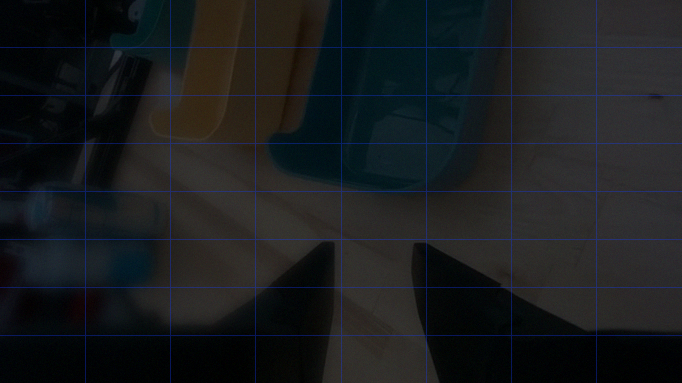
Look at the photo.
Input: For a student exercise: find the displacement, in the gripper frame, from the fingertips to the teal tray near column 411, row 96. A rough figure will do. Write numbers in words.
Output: four centimetres right / three centimetres up / nineteen centimetres forward
